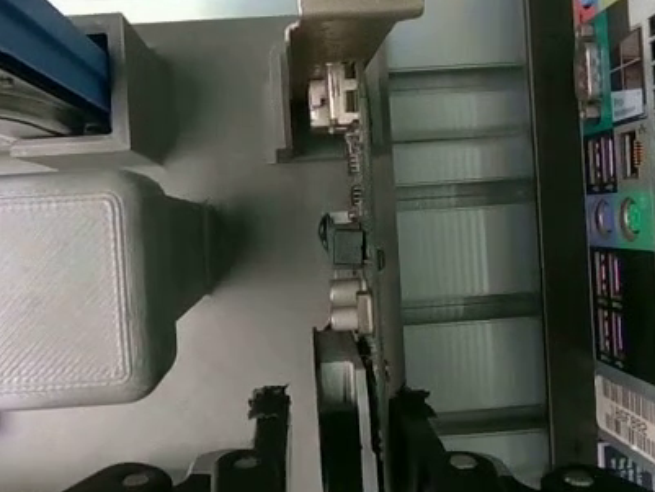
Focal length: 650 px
pixel (410,187) depth estimate = 224 mm
depth at pixel (15,321) = 74 mm
camera depth of pixel (401,347) = 224 mm
distant one of pixel (59,391), pixel (585,262) = pixel (585,262)
lens-to-pixel (456,270) distance = 226 mm
pixel (2,461) depth estimate = 213 mm
